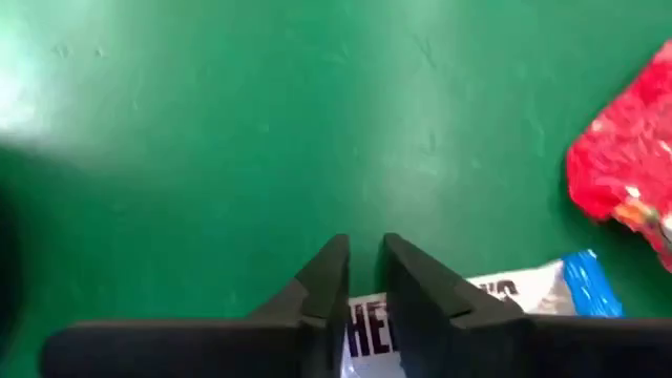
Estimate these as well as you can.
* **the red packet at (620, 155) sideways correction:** Right 3in.
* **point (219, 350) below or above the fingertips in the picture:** Below.
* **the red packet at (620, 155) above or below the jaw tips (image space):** Above.
